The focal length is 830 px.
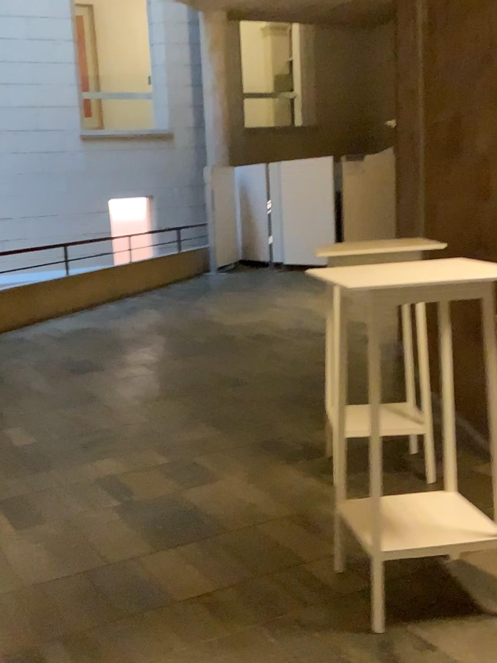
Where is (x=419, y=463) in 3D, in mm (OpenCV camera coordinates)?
(859, 665, 4198)

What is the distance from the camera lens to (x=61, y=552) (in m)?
3.46

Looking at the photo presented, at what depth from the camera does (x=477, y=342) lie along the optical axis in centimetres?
499

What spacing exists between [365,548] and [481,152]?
99.3 inches

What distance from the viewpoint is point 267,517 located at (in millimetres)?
3720

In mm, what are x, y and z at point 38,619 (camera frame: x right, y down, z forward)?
(-750, 1027, 2924)

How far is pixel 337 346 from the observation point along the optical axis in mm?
3075

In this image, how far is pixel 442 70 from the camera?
4.89 meters

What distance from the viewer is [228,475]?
14.0ft

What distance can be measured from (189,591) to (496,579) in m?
1.11

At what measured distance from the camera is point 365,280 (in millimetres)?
2751

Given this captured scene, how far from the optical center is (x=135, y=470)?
4.41 metres

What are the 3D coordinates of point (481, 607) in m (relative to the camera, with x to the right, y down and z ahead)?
(0.79, 0.94, 2.85)

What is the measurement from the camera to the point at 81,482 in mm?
4288
